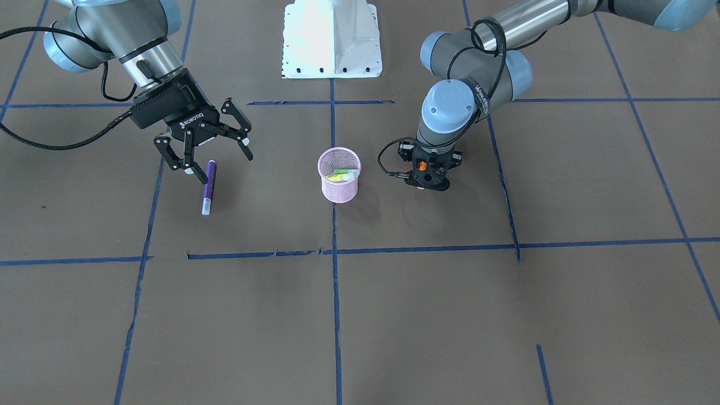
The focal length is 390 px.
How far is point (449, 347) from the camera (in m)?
0.763
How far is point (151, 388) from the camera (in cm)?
71.7
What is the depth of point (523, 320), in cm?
79.2
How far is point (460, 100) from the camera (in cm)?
59.3
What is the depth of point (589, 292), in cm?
81.9
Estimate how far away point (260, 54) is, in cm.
105.9
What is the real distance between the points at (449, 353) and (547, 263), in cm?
29.5
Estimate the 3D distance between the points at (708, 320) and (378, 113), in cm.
84.8
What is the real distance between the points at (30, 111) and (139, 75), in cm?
62.5
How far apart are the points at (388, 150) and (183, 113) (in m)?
0.487
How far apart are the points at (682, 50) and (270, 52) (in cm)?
118.1
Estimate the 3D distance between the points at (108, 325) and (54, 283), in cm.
15.2
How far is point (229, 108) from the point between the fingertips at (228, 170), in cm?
11.1
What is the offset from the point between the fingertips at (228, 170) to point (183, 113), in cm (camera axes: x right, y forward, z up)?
-3.7, -9.1, 7.7
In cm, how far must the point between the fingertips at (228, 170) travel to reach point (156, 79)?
18.2
